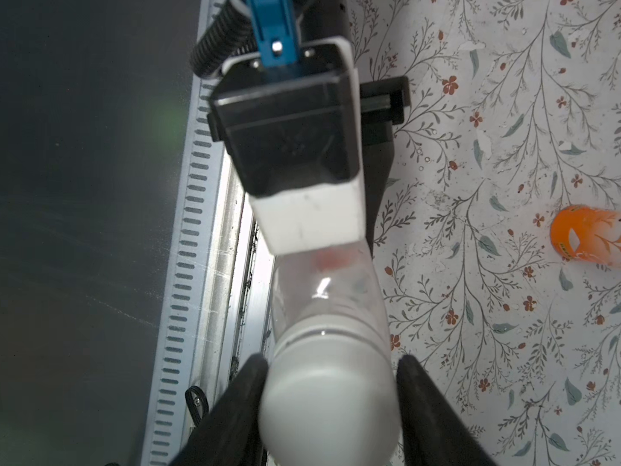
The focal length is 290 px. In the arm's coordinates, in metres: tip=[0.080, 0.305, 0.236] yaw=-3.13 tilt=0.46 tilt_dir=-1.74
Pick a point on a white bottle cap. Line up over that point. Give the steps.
White bottle cap: pixel (327, 403)
Going straight down, the gripper lands at: (334, 373)
Offset right in the image: about -0.004 m
Offset up in the image: about 0.005 m (measured in the arm's xy plane; from this camera angle, the point appears below the landing spot)
Image right, in the arm's axes = (cos(yaw), sin(yaw)) = (cos(-3.13), sin(-3.13)) = (-1.000, -0.012)
Image up, in the arm's axes = (-sin(yaw), cos(yaw)) = (0.012, -1.000)
Move = offset right * image right + offset up * image up = -0.004 * (-1.000, -0.012) + 0.005 * (0.012, -1.000) = (0.004, -0.005) m
Goal = tip + move = (0.080, 0.305) + (0.004, -0.005) = (0.084, 0.300) m
Distance to move = sqrt(0.004^2 + (-0.005)^2) = 0.006 m
Lined up to begin with (within 0.02 m)? 0.006 < 0.02, so yes
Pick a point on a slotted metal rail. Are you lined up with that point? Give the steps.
Slotted metal rail: pixel (184, 270)
Going straight down, the gripper lands at: (334, 373)
Offset right in the image: about -0.142 m
Offset up in the image: about -0.013 m (measured in the arm's xy plane; from this camera angle, the point appears above the landing spot)
Image right, in the arm's axes = (cos(yaw), sin(yaw)) = (cos(-3.13), sin(-3.13)) = (-1.000, -0.012)
Image up, in the arm's axes = (-sin(yaw), cos(yaw)) = (0.012, -1.000)
Move = offset right * image right + offset up * image up = -0.142 * (-1.000, -0.012) + (-0.013) * (0.012, -1.000) = (0.142, 0.015) m
Goal = tip + move = (0.080, 0.305) + (0.142, 0.015) = (0.222, 0.320) m
Distance to move = sqrt(0.142^2 + 0.015^2) = 0.143 m
Lined up (within 0.02 m)? 0.143 >= 0.02, so no
